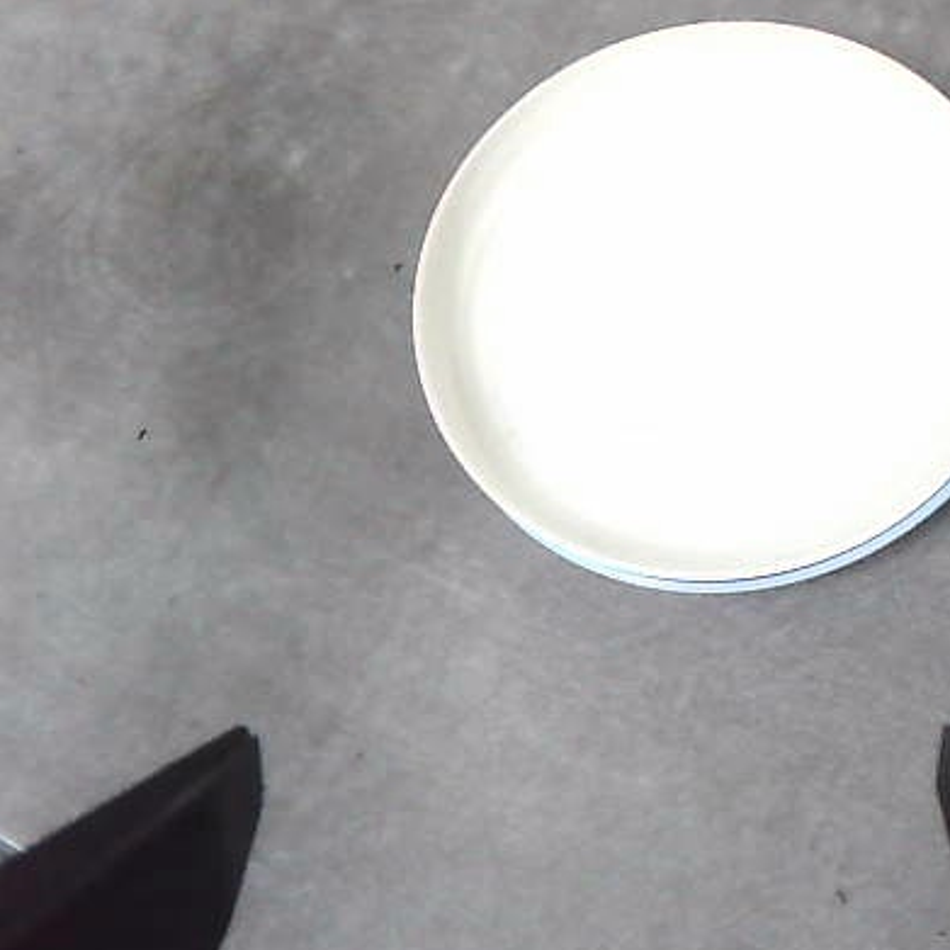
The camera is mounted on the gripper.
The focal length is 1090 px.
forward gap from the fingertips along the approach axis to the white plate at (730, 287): 29 centimetres
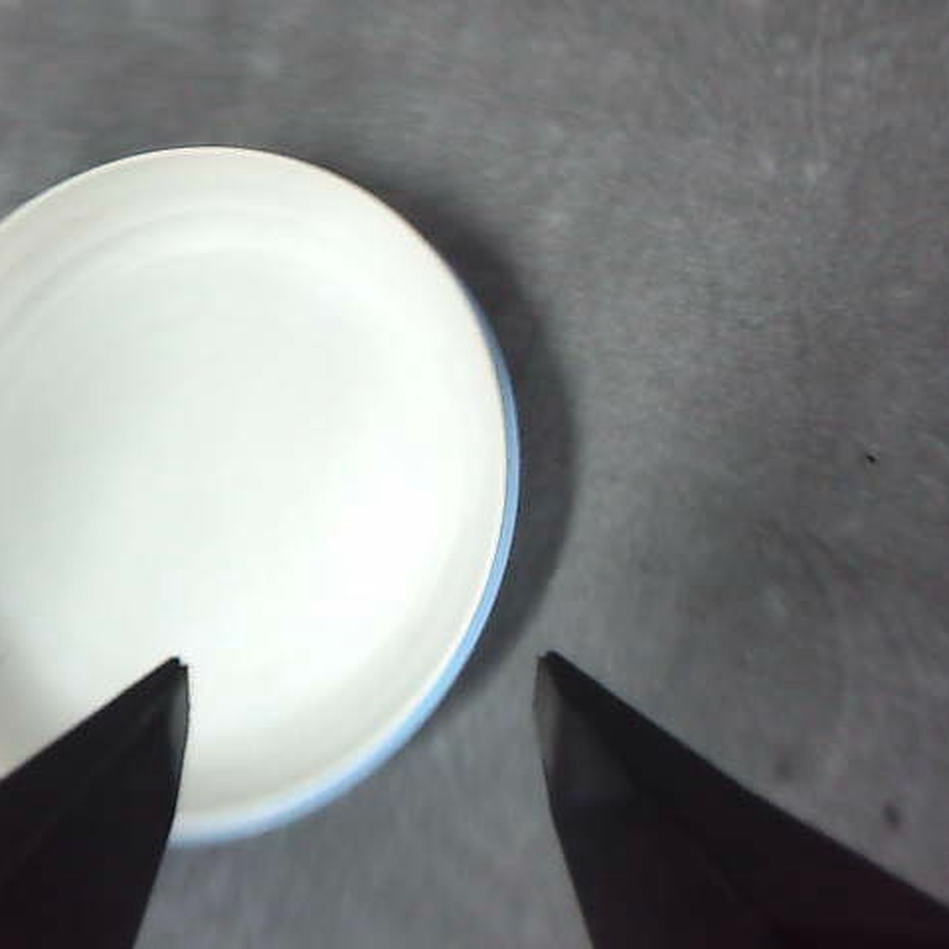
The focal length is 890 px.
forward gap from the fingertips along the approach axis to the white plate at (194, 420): 17 centimetres
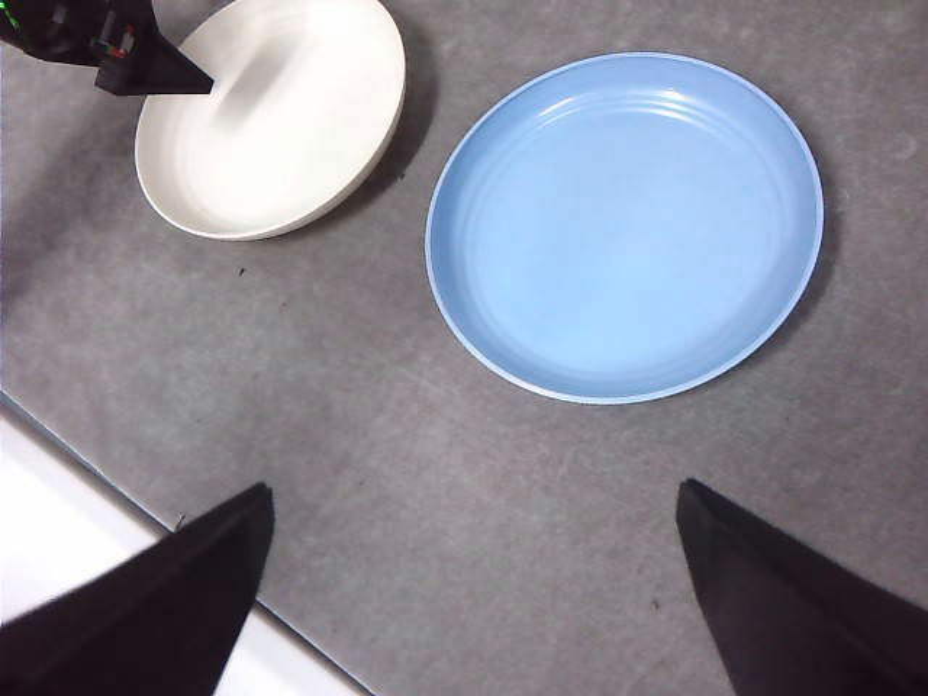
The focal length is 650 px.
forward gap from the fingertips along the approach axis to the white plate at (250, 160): 36 centimetres
